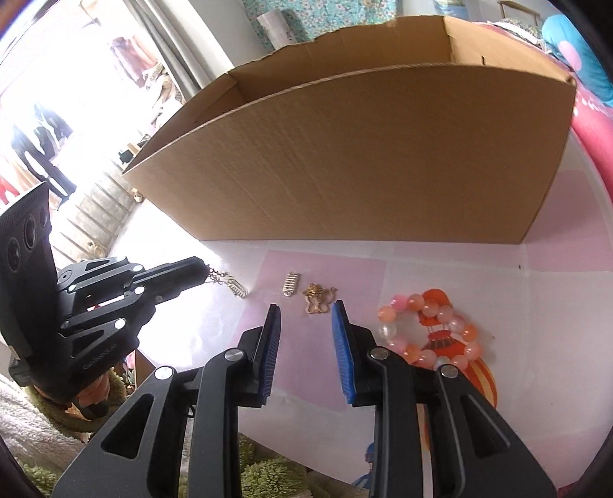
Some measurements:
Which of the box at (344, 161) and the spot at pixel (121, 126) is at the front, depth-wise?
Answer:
The box at (344, 161) is closer.
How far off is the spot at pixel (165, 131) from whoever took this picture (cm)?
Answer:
Approximately 18.4 cm.
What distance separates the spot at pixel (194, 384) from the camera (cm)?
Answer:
6.4 cm or so.
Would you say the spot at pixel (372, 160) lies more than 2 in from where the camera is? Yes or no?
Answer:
Yes.
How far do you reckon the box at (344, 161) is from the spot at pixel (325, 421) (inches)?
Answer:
Just about 5.3 in.
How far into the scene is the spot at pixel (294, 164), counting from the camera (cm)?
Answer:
Looks like 10.5 cm.
